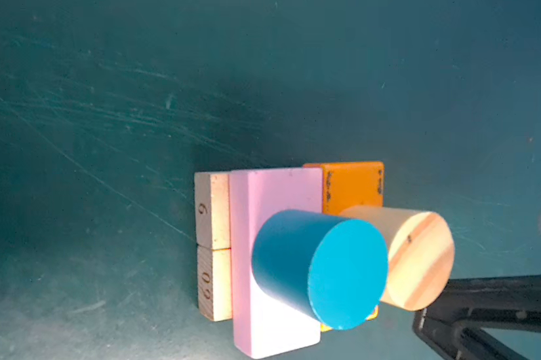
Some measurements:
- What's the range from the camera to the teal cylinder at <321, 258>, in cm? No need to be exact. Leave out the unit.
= 12
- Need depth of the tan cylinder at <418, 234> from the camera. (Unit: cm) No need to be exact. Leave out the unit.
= 14
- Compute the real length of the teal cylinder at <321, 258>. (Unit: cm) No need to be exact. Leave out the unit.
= 4
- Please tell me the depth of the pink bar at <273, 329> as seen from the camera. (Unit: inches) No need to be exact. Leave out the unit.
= 6
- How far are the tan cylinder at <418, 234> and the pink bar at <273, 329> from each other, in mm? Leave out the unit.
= 57
